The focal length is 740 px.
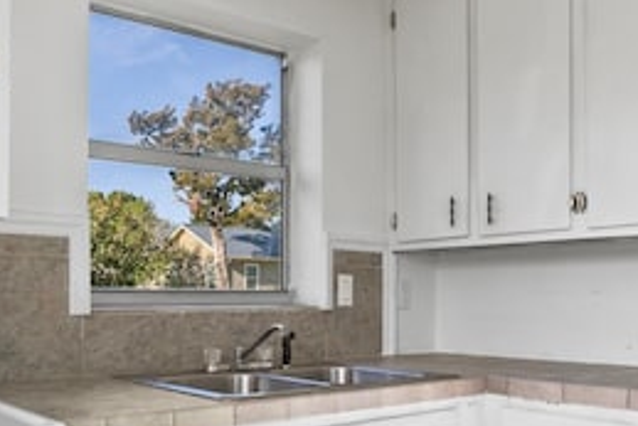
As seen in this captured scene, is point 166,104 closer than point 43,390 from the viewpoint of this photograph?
No

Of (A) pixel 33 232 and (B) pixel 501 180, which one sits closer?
(A) pixel 33 232

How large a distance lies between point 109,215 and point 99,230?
0.06 metres

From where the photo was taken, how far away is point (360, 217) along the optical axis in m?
2.99

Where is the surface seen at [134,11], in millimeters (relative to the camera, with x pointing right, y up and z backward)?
(-615, 654, -2432)

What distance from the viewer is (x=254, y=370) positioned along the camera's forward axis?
7.80ft

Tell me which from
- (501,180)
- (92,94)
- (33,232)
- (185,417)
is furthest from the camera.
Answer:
(501,180)

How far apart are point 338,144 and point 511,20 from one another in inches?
27.5

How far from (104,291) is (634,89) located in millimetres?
1707

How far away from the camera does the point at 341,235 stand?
289 centimetres

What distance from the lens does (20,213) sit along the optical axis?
1966 mm

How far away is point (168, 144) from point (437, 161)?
1.02 m

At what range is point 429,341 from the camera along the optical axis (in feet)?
10.5

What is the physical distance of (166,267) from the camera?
2458mm

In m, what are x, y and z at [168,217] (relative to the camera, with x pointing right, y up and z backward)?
(-0.52, -0.02, -2.51)

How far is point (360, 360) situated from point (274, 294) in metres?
0.41

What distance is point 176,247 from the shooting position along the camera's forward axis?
2.51 metres

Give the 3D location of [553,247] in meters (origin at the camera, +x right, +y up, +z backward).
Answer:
(0.82, -0.14, -2.91)

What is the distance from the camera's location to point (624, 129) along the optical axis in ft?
8.21

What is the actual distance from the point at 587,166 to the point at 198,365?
1.38 metres

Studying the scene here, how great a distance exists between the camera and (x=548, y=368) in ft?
8.52

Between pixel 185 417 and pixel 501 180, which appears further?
pixel 501 180

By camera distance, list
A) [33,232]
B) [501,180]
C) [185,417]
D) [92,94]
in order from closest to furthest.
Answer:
[185,417] < [33,232] < [92,94] < [501,180]
